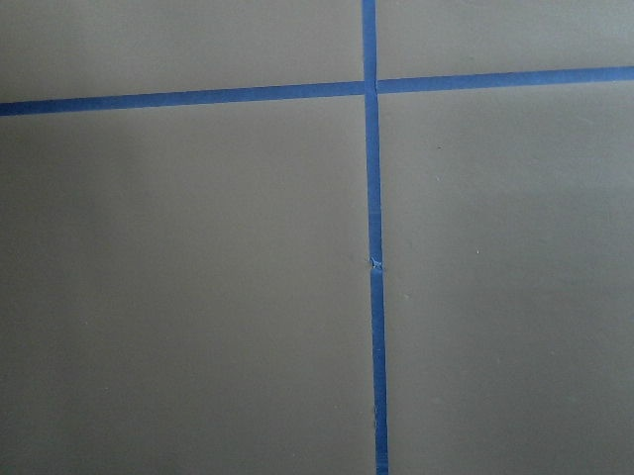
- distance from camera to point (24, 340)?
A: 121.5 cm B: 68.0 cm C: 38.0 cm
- C
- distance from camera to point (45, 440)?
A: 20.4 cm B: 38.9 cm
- B
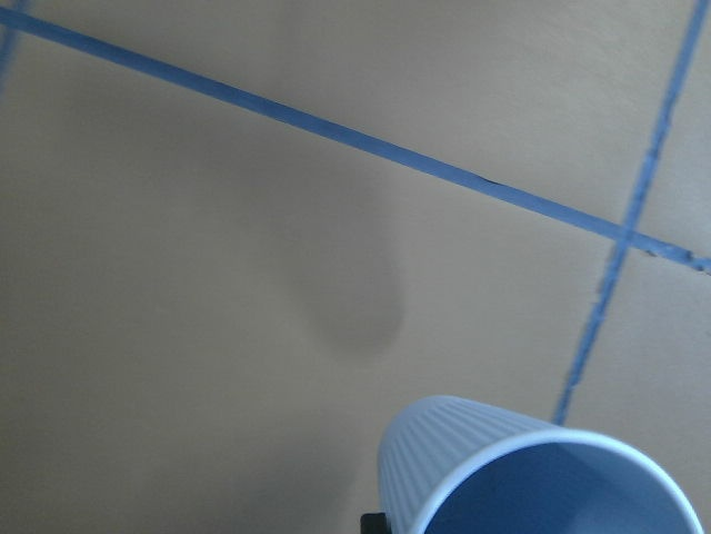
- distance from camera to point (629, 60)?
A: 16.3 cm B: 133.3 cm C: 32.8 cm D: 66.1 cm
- C
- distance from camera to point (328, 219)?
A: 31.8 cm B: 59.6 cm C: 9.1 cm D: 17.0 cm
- A
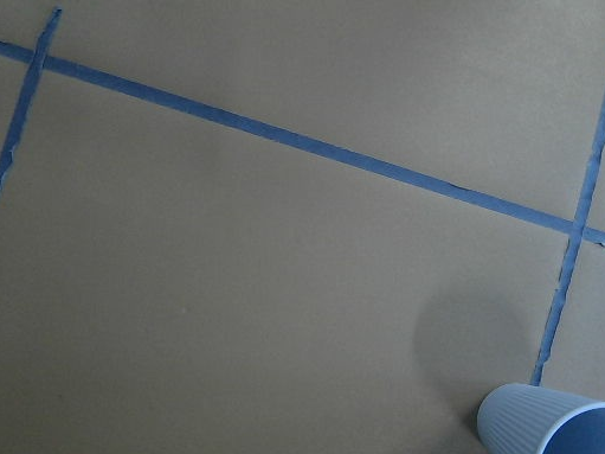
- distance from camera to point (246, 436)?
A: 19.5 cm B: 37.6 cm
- B
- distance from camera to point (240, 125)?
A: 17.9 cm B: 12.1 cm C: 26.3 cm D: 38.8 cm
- D
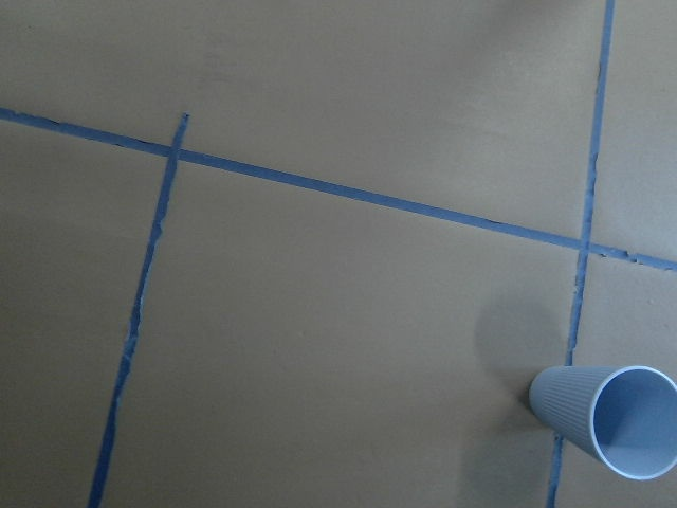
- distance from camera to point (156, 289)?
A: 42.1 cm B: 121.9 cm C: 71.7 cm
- A
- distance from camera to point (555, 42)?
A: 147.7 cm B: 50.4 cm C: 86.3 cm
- B
